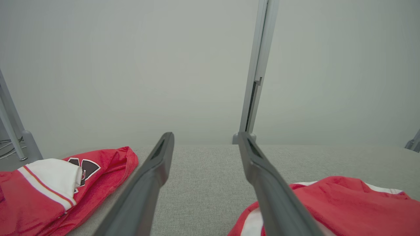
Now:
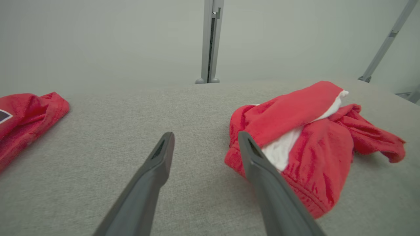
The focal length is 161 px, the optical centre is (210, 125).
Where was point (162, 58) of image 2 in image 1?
[206, 115]
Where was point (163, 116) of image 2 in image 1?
[214, 181]
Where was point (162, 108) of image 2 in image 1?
[212, 171]
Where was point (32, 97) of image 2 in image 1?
[116, 153]
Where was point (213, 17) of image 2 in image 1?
[254, 84]
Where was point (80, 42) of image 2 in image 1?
[145, 99]
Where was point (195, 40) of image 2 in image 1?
[237, 102]
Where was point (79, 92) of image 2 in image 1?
[134, 137]
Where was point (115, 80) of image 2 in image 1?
[165, 129]
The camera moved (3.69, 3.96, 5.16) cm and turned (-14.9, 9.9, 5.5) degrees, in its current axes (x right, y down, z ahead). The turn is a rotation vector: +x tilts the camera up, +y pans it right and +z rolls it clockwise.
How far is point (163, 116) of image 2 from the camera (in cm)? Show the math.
Match in image 1: (214, 181)
Lens distortion: small
Without the rotation = (214, 181) rotated by (14.9, -9.9, -5.5) degrees = (190, 138)
Parallax in x = 190 - 163 = 27 px
Pixels from centre = 190 - 210 = -20 px
Depth = (focal length · move right - pixels from centre · move ahead) / parallax = (161 · 3.69 - (-20) · 5.16) / 27 = (594.09 - (-103.2)) / 27 = 697.29 / 27 = 25.8 cm
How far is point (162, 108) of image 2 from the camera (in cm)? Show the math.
Match in image 1: (212, 171)
Lens distortion: small
Without the rotation = (212, 171) rotated by (14.9, -9.9, -5.5) degrees = (187, 129)
Parallax in x = 187 - 162 = 25 px
Pixels from centre = 187 - 210 = -23 px
Depth = (focal length · move right - pixels from centre · move ahead) / parallax = (161 · 3.69 - (-23) · 5.16) / 25 = (594.09 - (-118.68)) / 25 = 712.77 / 25 = 28.5 cm
